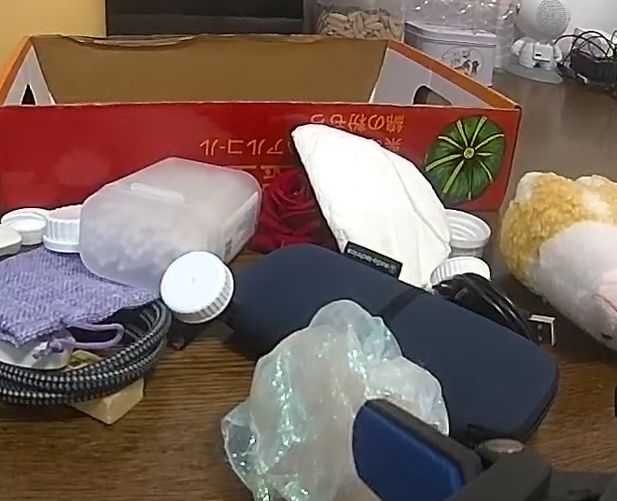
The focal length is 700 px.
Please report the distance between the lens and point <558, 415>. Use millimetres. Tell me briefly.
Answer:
Looks like 278 millimeters.
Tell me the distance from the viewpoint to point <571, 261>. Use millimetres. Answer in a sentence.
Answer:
It's 322 millimeters away.
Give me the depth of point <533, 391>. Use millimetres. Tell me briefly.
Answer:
Close to 251 millimeters.
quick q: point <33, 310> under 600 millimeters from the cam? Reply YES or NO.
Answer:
YES
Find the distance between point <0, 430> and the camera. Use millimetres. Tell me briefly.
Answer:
Maybe 231 millimeters.
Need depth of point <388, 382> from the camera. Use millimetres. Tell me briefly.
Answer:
205 millimeters.
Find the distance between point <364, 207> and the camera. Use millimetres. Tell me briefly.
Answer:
Roughly 360 millimeters from the viewpoint.
